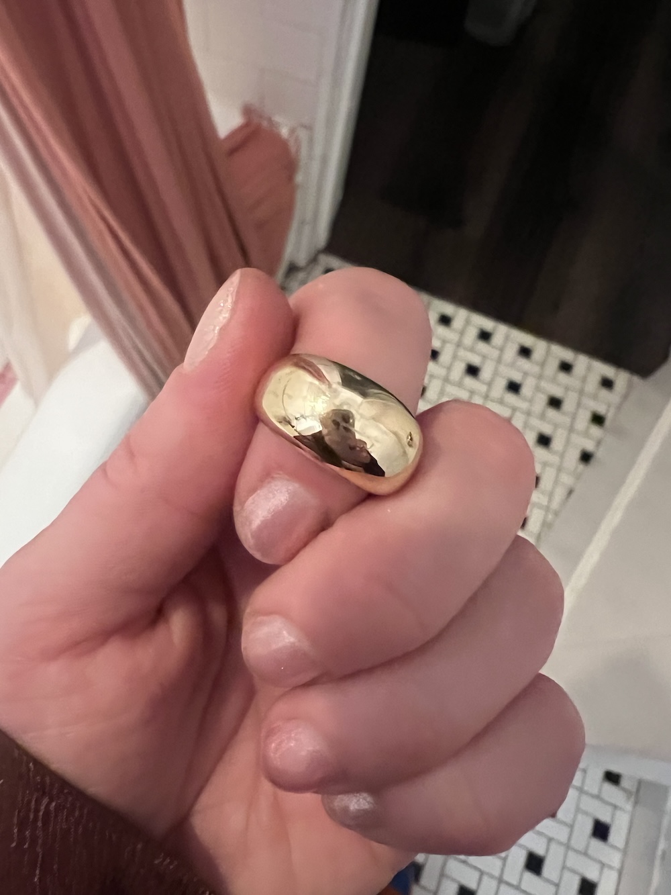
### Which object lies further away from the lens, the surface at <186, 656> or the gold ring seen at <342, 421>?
the surface at <186, 656>

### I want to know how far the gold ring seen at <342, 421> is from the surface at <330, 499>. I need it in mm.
14 mm

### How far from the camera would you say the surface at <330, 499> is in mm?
109 mm

